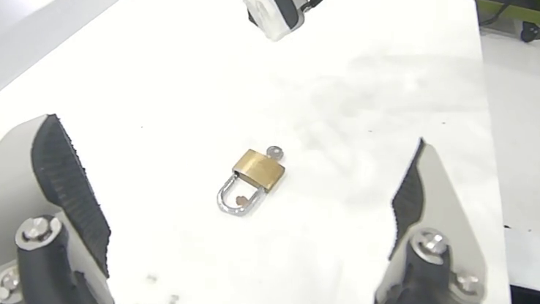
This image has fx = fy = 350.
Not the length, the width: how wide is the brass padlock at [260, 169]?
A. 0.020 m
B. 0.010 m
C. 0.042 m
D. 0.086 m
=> C
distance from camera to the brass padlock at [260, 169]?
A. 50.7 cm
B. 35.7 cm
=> B
